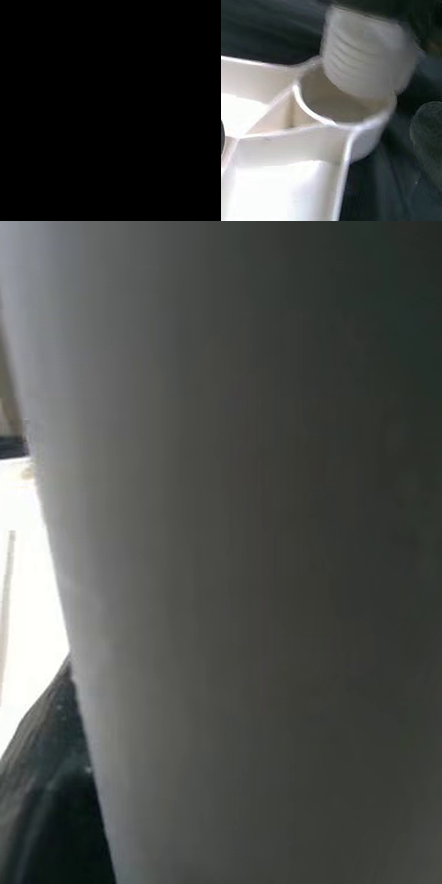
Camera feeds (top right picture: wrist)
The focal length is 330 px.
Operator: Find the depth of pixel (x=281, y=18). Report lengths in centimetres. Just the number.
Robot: 27.8
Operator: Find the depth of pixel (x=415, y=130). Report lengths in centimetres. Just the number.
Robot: 10.2
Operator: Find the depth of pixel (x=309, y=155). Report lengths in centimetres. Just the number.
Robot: 16.9
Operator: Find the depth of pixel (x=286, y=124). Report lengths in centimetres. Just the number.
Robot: 17.5
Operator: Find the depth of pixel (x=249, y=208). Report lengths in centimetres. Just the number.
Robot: 15.2
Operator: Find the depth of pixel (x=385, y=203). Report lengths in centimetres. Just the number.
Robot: 16.8
